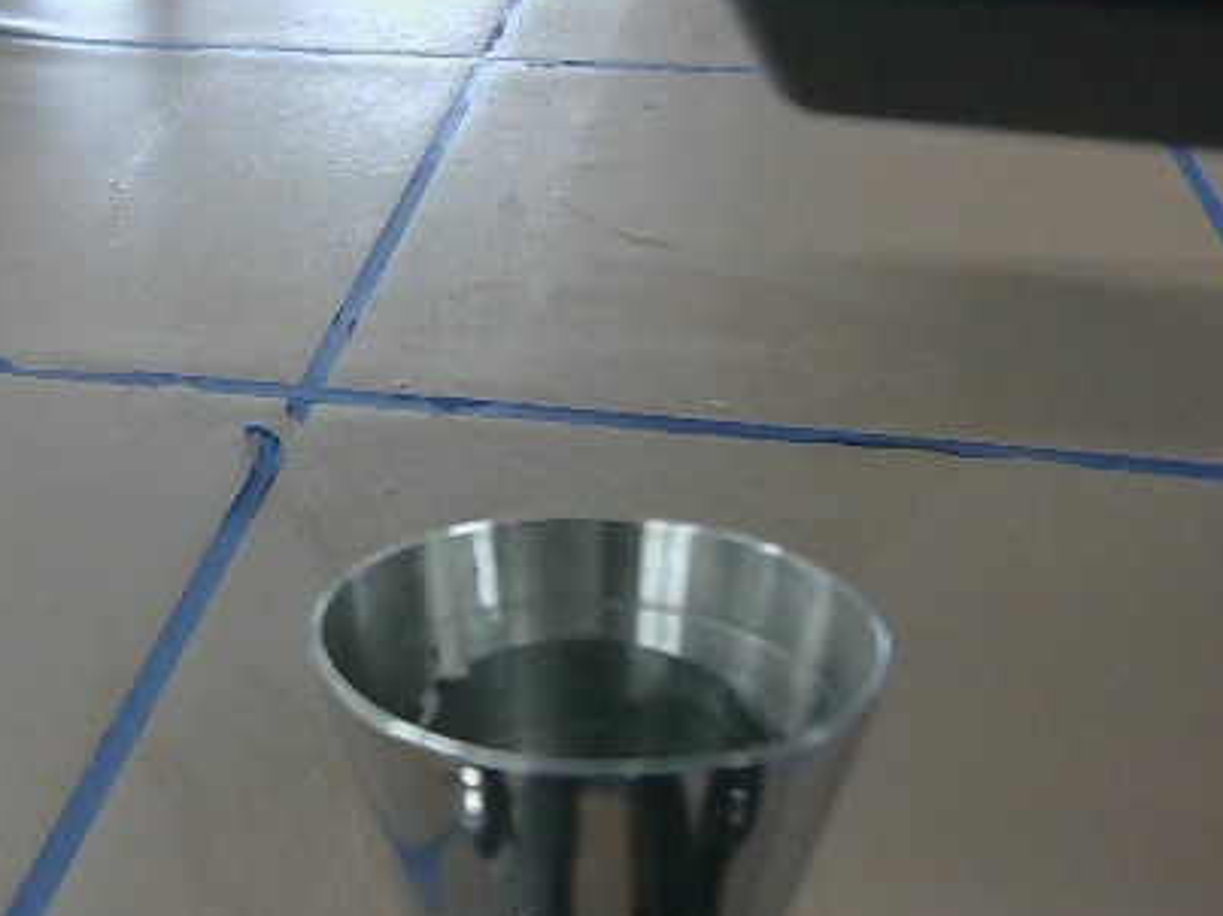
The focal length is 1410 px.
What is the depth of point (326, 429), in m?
0.549
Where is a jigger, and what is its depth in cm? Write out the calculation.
Location: (578, 796)
Endpoints: (368, 797), (833, 797)
Span in the image = 833 - 368 = 465 px
Physical span ~ 6.0 cm
Depth = focal length * physical span / span in the image = 1410 * 6.0 / 465 = 18.2 cm
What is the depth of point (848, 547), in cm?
47.9
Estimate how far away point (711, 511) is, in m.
0.498
